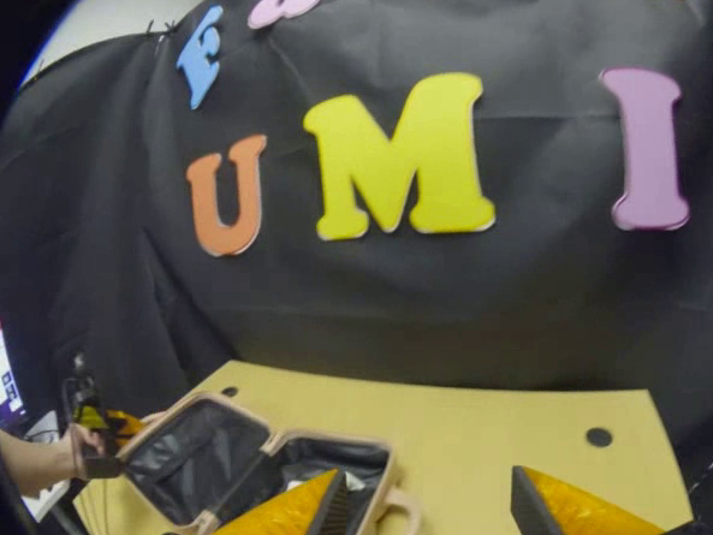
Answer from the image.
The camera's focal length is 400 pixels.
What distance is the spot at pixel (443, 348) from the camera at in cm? 79.7 centimeters
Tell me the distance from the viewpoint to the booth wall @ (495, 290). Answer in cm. 70.2 centimeters
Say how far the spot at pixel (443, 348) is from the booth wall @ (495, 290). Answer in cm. 19.1 centimeters
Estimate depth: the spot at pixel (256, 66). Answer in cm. 78.5 centimeters
